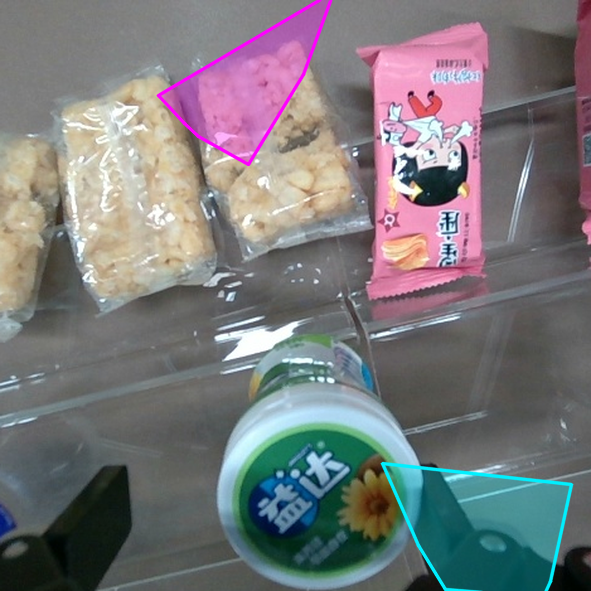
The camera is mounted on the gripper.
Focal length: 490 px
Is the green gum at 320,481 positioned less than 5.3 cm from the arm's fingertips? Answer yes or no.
yes
